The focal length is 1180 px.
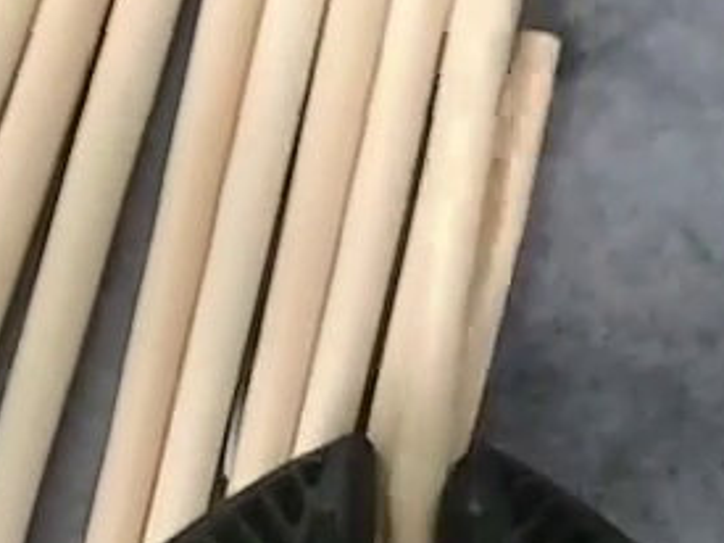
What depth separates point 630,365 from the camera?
0.116m

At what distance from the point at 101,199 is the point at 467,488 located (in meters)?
0.044

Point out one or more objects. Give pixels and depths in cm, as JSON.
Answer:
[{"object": "gripped chopstick", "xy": [430, 314], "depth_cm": 11.3}]

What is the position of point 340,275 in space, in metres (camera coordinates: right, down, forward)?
(-0.002, 0.000, 0.114)

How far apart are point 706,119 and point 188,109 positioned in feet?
0.160

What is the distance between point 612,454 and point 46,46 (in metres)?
0.067

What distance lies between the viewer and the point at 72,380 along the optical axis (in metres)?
0.122

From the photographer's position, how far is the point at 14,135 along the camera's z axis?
11.5cm

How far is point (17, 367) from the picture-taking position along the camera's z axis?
0.389ft

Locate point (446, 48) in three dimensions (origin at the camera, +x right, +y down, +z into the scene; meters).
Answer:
(0.008, -0.020, 0.109)

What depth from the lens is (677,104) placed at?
111 mm

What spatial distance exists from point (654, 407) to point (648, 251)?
0.016 m

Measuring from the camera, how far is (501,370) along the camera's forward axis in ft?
0.386

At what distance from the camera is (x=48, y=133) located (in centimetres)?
11.5

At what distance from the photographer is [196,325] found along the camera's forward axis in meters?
0.115
